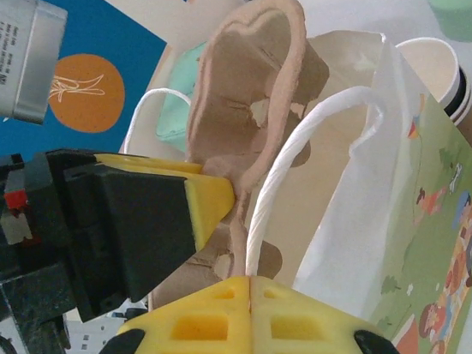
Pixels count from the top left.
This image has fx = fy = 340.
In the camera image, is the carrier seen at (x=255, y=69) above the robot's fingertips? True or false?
True
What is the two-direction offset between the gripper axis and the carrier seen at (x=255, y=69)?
0.4 centimetres right; 3.3 centimetres up
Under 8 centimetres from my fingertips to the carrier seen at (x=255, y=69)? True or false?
False
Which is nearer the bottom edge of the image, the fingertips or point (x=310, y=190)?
The fingertips
